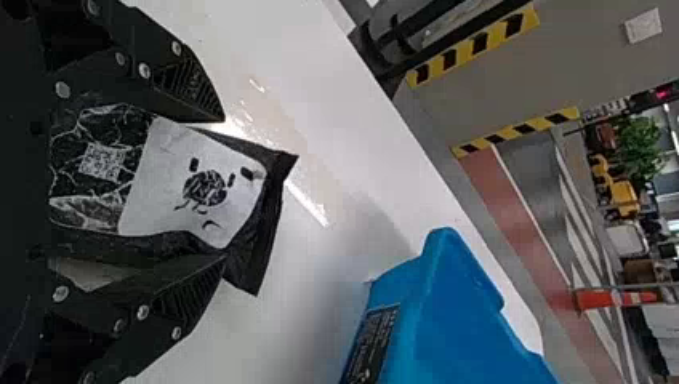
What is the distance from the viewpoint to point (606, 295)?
3.936 metres

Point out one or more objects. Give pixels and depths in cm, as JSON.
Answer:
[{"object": "traffic cone", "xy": [594, 298], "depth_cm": 397.4}]

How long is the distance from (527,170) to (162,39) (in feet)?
15.425

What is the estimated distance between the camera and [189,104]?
15.1 centimetres

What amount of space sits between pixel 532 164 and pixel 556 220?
0.846m

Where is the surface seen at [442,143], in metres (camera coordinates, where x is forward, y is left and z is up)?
(2.457, -0.729, 0.338)

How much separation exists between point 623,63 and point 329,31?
216.6 centimetres

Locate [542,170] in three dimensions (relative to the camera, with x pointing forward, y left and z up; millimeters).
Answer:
(4797, -2815, 284)

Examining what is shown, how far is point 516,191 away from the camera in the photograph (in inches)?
141.98

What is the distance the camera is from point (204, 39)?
0.240m

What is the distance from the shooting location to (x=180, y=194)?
171 millimetres

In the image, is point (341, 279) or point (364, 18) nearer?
point (341, 279)

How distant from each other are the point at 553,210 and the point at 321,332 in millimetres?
5220

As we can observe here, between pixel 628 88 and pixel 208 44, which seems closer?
pixel 208 44

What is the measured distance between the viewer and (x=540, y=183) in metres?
4.539

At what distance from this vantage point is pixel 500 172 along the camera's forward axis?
3327 millimetres

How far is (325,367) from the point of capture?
0.243 m

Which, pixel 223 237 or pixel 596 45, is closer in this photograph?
pixel 223 237
